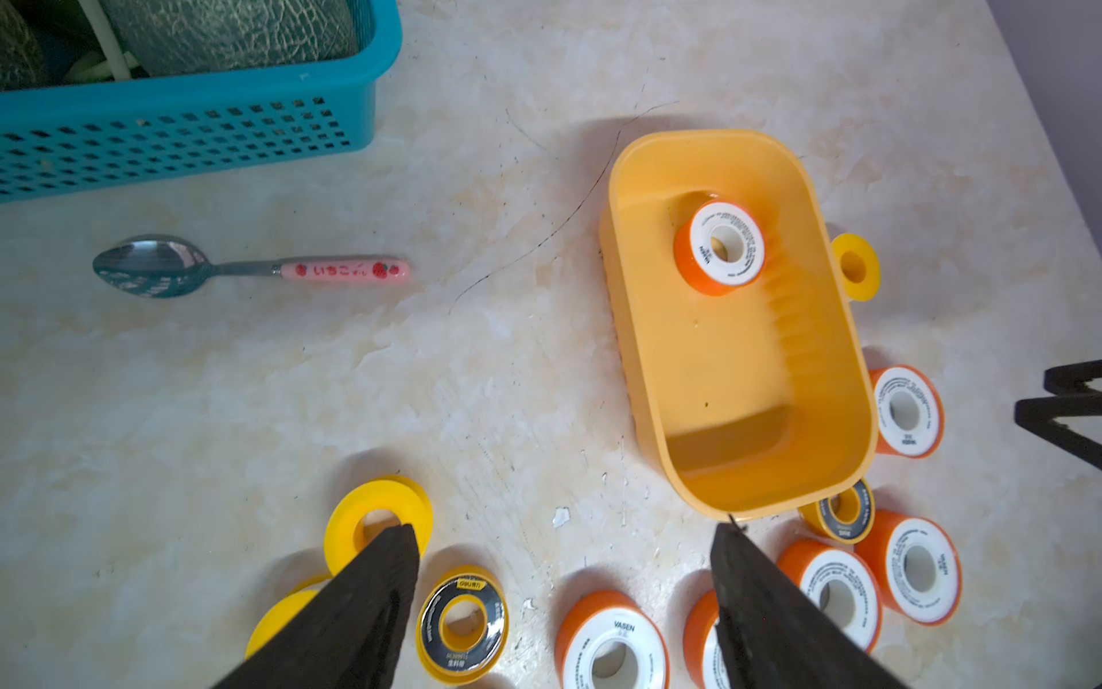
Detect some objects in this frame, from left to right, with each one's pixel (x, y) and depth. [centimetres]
- teal plastic basket: [97, 110]; 16.7 cm
- spoon with pink handle: [150, 266]; 23.2 cm
- green netted melon: [168, 37]; 18.2 cm
- yellow tape roll: [346, 535]; 22.1 cm
- yellow tape roll: [452, 658]; 22.8 cm
- orange tape roll: [606, 640]; 24.0 cm
- orange tape roll: [704, 661]; 24.8 cm
- orange tape roll: [721, 250]; 32.3 cm
- yellow plastic container: [756, 400]; 31.1 cm
- orange tape roll: [842, 585]; 27.7 cm
- yellow tape roll: [848, 517]; 29.6 cm
- yellow tape roll: [859, 263]; 33.8 cm
- orange tape roll: [911, 415]; 32.3 cm
- orange tape roll: [915, 566]; 29.8 cm

